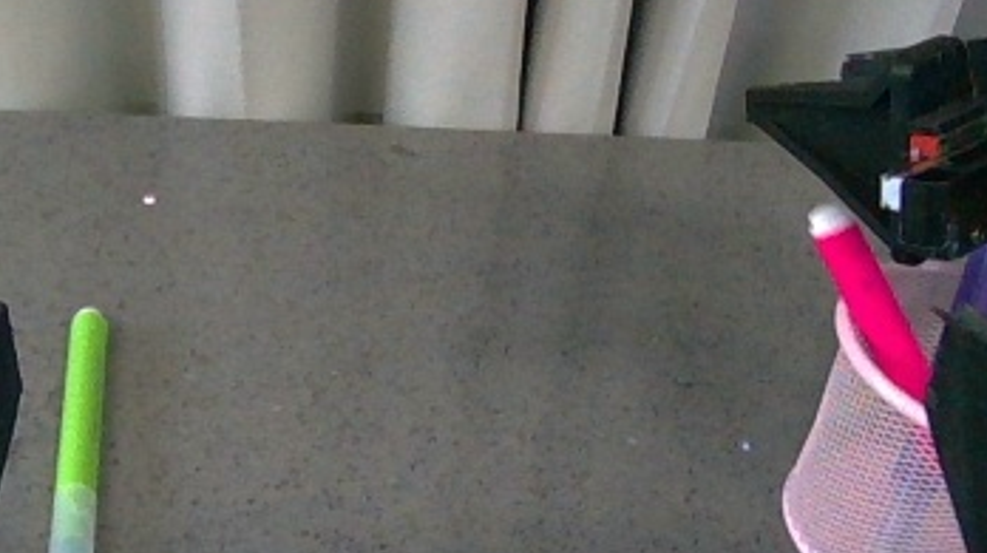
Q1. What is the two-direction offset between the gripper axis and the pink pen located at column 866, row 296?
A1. Move 15.3 cm right and 16.0 cm down.

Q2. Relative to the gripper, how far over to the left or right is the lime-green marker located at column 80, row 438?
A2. 11.5 cm left, more or less.

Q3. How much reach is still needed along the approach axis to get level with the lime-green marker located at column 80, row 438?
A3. 23.6 cm from the fingertips.

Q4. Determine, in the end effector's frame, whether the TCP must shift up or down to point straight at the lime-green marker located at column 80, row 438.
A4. Shift down.

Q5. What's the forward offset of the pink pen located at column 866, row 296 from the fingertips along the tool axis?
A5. 20.4 cm forward.

